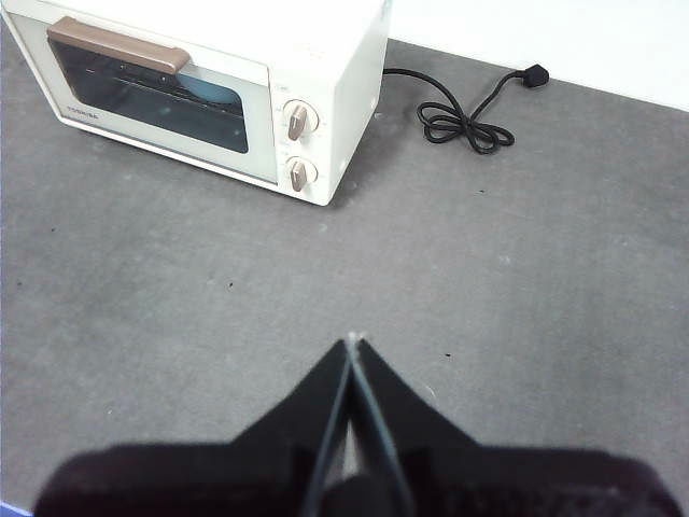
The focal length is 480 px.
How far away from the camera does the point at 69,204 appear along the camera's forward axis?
0.57 m

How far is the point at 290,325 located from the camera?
517 millimetres

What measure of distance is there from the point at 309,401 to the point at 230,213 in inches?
20.61

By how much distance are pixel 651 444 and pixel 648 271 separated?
0.22 meters

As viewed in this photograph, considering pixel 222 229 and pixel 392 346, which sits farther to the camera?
pixel 222 229

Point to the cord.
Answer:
(466,114)

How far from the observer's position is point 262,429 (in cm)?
8.3

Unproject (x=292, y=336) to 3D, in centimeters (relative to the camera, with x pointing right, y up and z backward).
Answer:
(-6.4, -8.4, -51.1)

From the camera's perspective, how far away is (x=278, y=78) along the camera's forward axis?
444 millimetres

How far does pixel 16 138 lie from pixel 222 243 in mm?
315

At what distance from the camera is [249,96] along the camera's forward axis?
0.47 metres

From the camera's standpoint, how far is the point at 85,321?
49.7 centimetres

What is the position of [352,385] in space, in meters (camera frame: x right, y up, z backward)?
(0.000, -0.029, -0.110)

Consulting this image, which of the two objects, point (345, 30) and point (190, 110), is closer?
point (345, 30)

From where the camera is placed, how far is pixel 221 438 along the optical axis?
0.45 meters

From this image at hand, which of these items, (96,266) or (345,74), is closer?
(345,74)

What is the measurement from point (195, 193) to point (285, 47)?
0.769ft

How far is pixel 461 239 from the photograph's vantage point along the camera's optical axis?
1.985 ft
